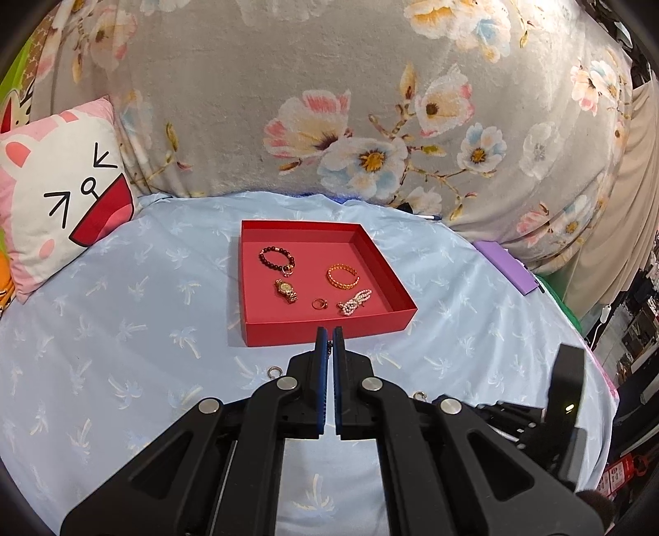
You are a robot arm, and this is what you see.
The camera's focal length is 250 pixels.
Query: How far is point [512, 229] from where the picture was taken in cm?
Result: 71.5 cm.
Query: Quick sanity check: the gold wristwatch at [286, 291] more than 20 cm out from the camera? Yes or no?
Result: Yes.
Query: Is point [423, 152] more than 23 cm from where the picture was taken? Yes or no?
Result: Yes.
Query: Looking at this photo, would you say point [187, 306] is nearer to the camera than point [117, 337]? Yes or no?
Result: No.
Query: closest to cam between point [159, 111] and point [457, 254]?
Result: Point [159, 111].
